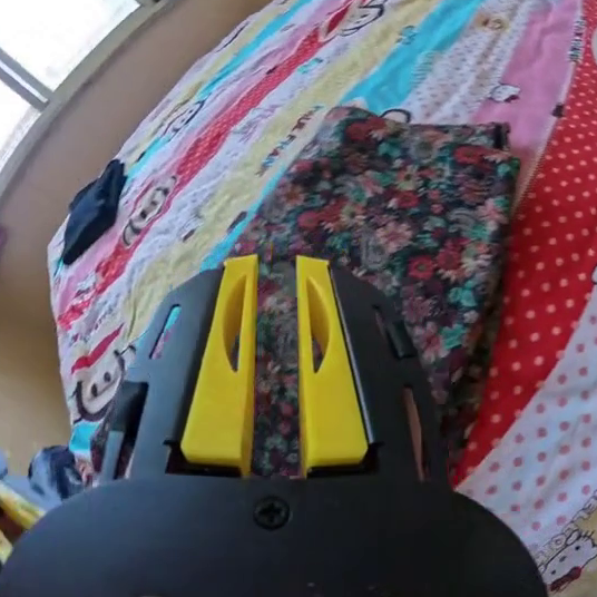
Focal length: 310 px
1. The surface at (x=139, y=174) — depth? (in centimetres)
About 72.7cm.
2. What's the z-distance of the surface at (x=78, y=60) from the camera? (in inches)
About 38.7in.
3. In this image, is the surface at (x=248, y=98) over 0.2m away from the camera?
Yes.
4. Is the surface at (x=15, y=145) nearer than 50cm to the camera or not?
No.
